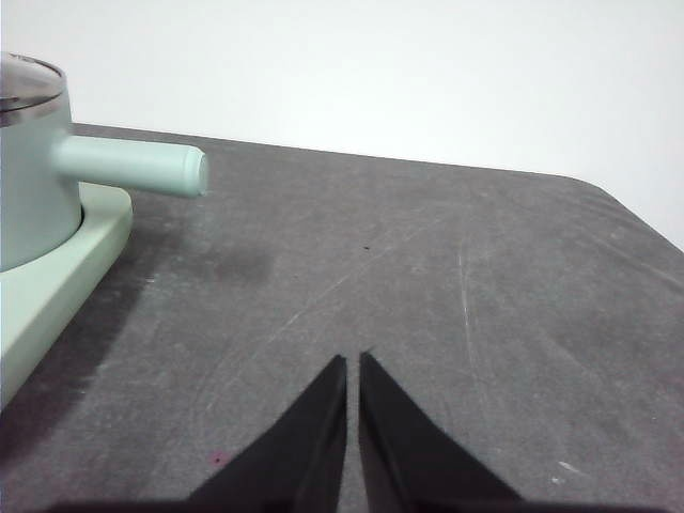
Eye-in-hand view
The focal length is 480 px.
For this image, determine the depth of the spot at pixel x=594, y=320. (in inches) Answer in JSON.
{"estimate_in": 16.3}
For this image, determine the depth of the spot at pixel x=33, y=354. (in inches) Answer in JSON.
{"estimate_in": 9.6}
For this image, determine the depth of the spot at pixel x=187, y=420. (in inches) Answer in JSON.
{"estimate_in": 10.5}
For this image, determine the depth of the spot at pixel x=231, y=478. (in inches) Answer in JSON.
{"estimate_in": 2.8}
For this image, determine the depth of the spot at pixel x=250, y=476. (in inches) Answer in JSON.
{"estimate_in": 2.8}
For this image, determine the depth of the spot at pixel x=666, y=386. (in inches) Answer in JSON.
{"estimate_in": 13.7}
